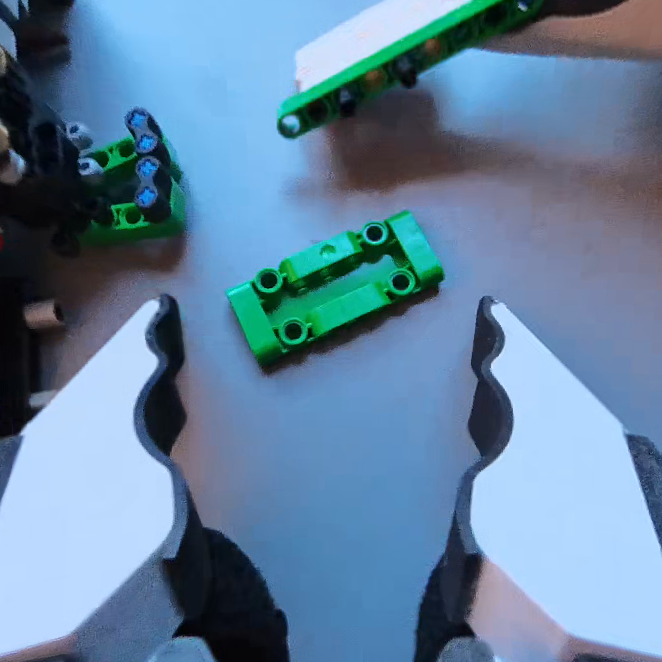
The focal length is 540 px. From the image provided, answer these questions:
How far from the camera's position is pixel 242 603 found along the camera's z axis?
0.130m

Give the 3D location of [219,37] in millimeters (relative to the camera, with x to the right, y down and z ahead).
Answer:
(-36, -94, 181)

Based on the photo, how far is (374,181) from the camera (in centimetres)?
16.5

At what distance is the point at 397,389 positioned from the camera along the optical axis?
0.482 ft

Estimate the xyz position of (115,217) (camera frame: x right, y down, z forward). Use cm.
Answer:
(-5.9, -3.0, 15.0)

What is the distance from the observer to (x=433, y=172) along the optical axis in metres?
0.166

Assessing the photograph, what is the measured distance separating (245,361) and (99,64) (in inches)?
4.33

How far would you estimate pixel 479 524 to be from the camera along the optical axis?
0.241 ft

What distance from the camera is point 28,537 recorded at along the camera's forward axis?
71mm

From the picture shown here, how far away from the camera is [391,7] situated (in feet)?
0.507

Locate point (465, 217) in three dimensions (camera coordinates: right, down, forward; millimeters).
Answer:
(40, -33, 162)

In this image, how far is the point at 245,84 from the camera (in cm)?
17.6

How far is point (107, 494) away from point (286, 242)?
9.8 centimetres

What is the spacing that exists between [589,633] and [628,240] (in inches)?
5.10

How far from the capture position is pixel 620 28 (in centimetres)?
13.7
